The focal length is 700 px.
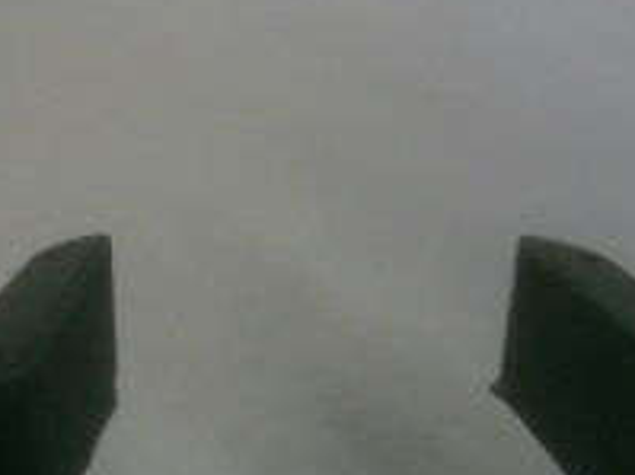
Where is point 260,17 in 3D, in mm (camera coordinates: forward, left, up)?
(204, 17, 65)

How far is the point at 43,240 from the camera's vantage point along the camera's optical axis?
0.564 feet

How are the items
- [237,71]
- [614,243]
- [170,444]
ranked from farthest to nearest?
1. [237,71]
2. [614,243]
3. [170,444]

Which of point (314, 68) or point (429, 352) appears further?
point (314, 68)

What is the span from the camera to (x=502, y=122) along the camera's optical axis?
18.8cm

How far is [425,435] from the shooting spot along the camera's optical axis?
0.502ft

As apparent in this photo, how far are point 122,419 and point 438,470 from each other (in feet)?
0.23

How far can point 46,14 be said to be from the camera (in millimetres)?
205

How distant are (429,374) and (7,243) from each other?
0.358 feet

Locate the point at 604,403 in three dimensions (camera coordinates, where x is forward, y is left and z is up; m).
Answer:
(0.081, -0.032, -0.019)

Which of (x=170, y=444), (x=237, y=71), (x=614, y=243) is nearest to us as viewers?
(x=170, y=444)

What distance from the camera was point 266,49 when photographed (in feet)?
0.65

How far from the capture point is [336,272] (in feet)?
0.56

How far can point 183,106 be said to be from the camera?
7.48 inches

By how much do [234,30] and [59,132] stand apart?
0.06 m

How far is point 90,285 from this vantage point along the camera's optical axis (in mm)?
85

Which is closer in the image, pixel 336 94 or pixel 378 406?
pixel 378 406

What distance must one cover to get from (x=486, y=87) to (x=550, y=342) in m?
0.12

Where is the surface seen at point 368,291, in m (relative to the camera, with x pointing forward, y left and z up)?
(0.167, -0.012, -0.013)

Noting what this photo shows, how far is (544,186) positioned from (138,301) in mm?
105

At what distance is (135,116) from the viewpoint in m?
0.19

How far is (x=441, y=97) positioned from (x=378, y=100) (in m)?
0.02

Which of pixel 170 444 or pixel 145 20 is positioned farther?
pixel 145 20
